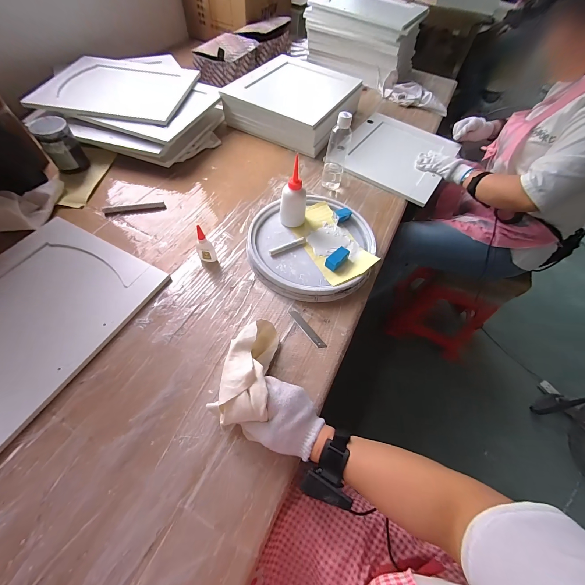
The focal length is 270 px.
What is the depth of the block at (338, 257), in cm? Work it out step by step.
Opposite edges: (327, 268), (348, 249)
Actual size ≈ 6.3 cm
Size in pixels = √((348 − 327)² + (268 − 249)²) = 28 px
Depth = focal length × actual size / size in pixels = 270 × 6.3 / 28 = 60.8 cm
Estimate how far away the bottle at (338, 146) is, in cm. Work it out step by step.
Opposite edges: (345, 111), (327, 190)
Actual size ≈ 21.3 cm
Size in pixels = √((345 − 327)² + (190 − 111)²) = 81 px
Depth = focal length × actual size / size in pixels = 270 × 21.3 / 81 = 71.0 cm
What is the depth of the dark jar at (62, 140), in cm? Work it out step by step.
Opposite edges: (39, 116), (81, 172)
Actual size ≈ 18.2 cm
Size in pixels = √((81 − 39)² + (172 − 116)²) = 70 px
Depth = focal length × actual size / size in pixels = 270 × 18.2 / 70 = 70.2 cm
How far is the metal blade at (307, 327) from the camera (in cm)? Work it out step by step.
Opposite edges: (290, 310), (323, 348)
Actual size ≈ 10.2 cm
Size in pixels = √((323 − 290)² + (348 − 310)²) = 50 px
Depth = focal length × actual size / size in pixels = 270 × 10.2 / 50 = 55.1 cm
